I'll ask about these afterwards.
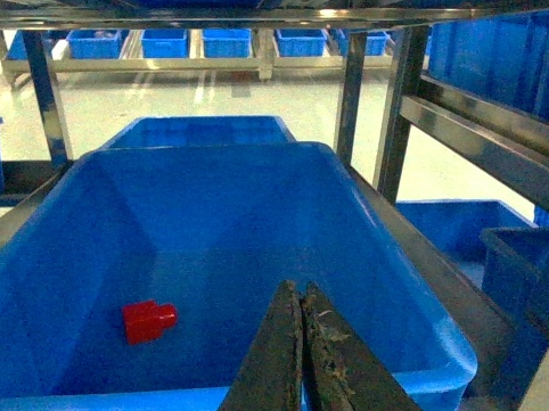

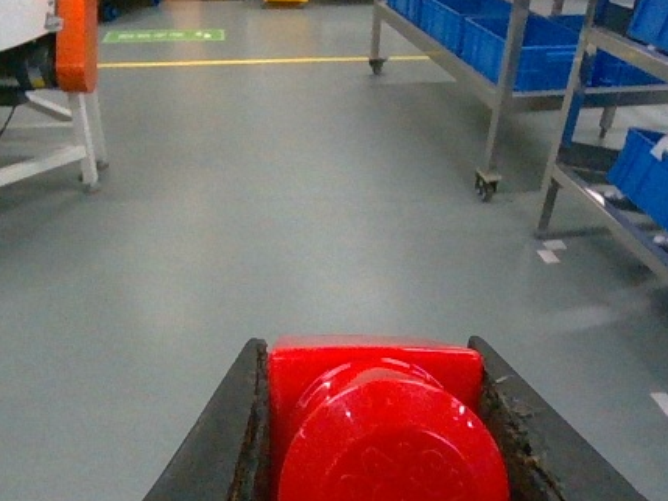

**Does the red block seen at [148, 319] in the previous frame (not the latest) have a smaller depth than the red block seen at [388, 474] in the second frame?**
no

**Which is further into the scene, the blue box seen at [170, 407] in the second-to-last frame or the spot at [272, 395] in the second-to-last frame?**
the blue box seen at [170, 407] in the second-to-last frame

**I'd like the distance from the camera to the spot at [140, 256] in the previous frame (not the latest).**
about 66.0 centimeters

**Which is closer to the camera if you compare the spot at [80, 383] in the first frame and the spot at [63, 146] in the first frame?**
the spot at [80, 383] in the first frame

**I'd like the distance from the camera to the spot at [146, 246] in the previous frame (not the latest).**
about 67.1 centimeters

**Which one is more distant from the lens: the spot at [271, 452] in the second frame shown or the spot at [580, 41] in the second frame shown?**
the spot at [580, 41] in the second frame shown

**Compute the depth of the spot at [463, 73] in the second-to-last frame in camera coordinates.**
about 92.7 centimeters

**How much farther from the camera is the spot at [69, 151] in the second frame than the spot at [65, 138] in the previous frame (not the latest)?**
109.2 centimeters

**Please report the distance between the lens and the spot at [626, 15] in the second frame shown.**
about 173.1 centimeters

